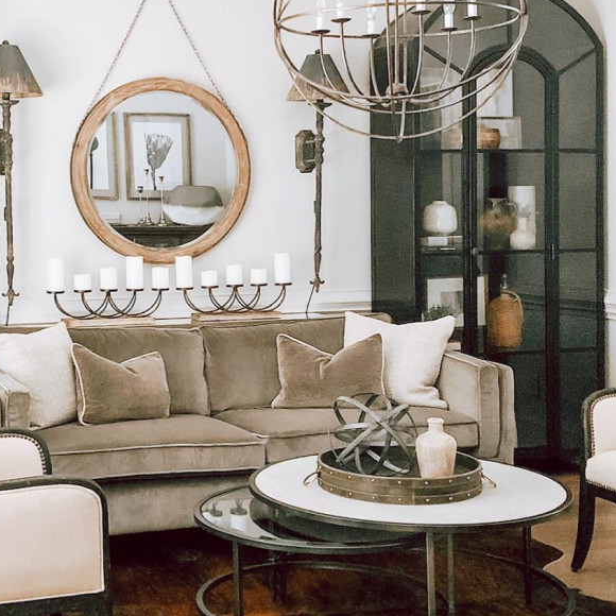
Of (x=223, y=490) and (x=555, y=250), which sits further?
(x=555, y=250)

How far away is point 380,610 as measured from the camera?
11.8ft

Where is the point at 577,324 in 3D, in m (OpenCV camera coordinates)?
(1.21, 0.08, 5.43)

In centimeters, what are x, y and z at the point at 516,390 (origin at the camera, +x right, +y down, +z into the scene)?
(93, 37, 540)

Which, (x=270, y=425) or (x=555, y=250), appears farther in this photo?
(x=555, y=250)

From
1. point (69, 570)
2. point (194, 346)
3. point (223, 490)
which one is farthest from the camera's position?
point (194, 346)

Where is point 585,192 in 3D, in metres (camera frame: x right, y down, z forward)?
(1.24, -0.52, 5.42)

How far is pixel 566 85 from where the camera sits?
5.36m

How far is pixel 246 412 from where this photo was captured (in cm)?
462

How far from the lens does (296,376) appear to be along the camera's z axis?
4676 mm

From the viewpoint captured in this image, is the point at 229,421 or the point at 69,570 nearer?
the point at 69,570

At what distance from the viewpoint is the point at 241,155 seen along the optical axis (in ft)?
17.0

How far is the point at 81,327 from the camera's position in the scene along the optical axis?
4.60 meters

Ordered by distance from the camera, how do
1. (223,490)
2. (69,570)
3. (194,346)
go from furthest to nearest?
(194,346)
(223,490)
(69,570)

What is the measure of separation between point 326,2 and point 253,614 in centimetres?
286

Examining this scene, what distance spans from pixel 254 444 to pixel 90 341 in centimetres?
80

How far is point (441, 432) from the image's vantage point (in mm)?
3214

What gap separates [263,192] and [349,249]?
479 mm

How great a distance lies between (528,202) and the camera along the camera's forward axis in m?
5.35

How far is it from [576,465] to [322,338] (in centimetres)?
138

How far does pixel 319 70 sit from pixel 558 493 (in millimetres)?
2425

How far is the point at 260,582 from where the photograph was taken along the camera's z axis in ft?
12.7

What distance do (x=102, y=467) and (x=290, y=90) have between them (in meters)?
2.06
